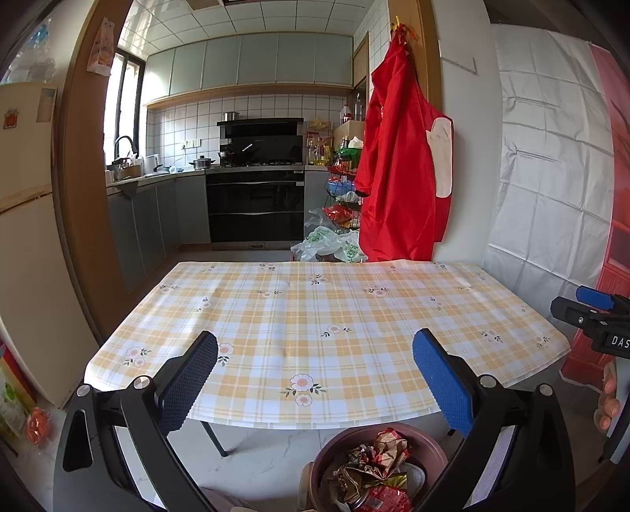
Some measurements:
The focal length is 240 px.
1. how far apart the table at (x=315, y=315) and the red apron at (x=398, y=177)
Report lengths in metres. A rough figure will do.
The distance from the table at (x=315, y=315) to the red apron at (x=398, y=177) is 0.5 metres.
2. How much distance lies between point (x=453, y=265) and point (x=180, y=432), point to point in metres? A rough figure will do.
The straight-line distance between point (x=453, y=265) and point (x=180, y=432) is 1.2 metres.
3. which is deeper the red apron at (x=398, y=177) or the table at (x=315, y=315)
Between the red apron at (x=398, y=177) and the table at (x=315, y=315), the one lying at greater depth is the red apron.
